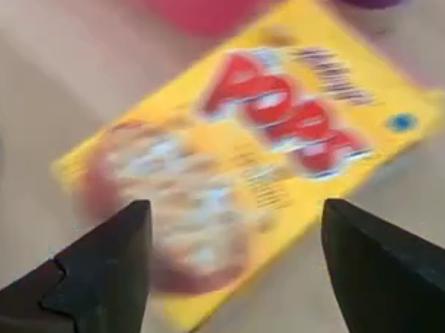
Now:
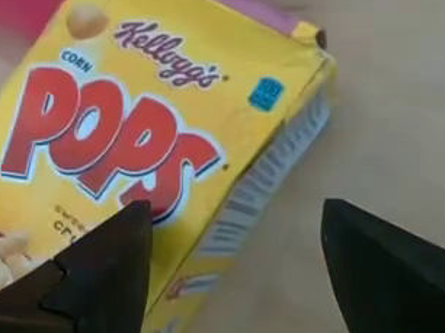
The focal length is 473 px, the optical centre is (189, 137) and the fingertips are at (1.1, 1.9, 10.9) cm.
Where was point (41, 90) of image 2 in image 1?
[237, 67]
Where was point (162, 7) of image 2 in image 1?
[341, 46]
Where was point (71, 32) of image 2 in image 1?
[269, 38]
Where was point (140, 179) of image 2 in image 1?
[304, 146]
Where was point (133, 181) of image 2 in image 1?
[299, 146]
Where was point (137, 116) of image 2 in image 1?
[309, 106]
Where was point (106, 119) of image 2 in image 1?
[286, 101]
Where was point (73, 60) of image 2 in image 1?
[266, 55]
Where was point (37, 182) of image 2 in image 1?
[224, 126]
